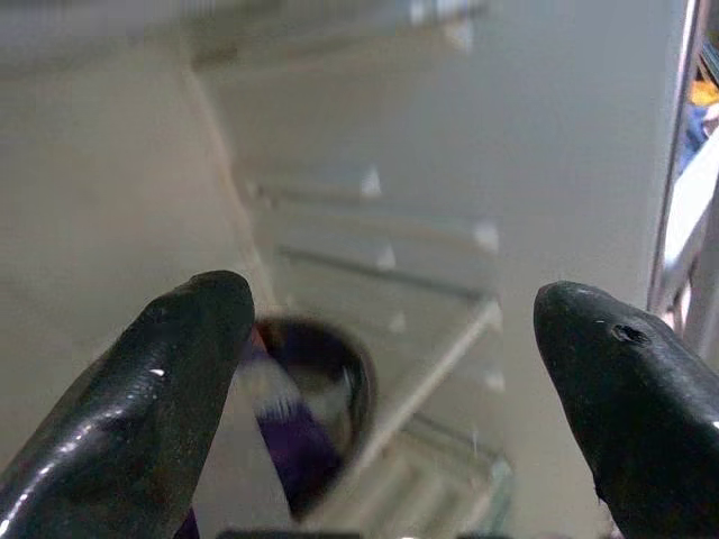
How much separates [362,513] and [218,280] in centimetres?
32.5

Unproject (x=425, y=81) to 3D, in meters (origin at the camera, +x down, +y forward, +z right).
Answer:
(-0.107, 0.255, 0.035)

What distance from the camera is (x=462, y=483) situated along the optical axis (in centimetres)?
36.3

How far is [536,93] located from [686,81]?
0.062 m

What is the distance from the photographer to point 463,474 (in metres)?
0.370

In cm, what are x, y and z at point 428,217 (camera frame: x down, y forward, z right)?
(-3.6, 30.7, 4.4)

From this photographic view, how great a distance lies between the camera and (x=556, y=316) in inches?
3.49

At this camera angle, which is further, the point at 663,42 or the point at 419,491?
the point at 419,491

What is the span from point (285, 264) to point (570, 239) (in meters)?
0.268

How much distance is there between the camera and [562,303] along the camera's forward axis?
87 millimetres

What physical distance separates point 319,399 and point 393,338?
18.8 centimetres

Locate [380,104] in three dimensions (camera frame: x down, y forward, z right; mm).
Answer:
(-104, 282, 11)

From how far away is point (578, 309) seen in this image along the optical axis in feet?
0.267

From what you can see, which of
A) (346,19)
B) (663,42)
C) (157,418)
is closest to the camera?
(157,418)

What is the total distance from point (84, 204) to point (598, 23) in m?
0.349

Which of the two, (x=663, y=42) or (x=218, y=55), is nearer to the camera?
(x=663, y=42)

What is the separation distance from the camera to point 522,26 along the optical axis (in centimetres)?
21.0

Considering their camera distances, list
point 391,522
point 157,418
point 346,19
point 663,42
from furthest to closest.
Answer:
point 391,522 → point 346,19 → point 663,42 → point 157,418

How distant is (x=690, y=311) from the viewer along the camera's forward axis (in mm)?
238

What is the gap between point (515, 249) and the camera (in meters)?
0.279

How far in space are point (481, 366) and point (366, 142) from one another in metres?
0.191

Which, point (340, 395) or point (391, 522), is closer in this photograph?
point (340, 395)

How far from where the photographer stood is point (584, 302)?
8.1 cm
